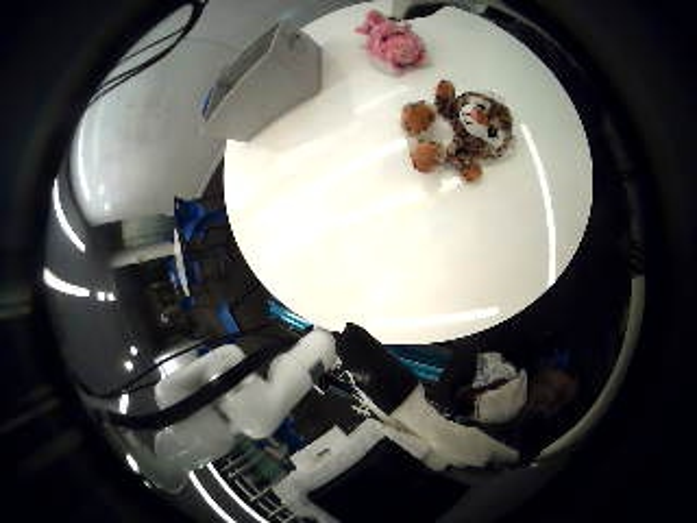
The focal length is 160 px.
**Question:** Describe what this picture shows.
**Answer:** A fisheye view shows two stuffed animals and a grey bin on a white table, with a white robot arm and a person nearby.

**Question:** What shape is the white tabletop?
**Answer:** Round

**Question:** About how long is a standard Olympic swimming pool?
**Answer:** An Olympic swimming pool is 50 metres long.

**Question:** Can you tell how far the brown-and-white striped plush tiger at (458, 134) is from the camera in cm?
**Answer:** 15 cm

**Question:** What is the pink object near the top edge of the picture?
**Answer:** A plush toy

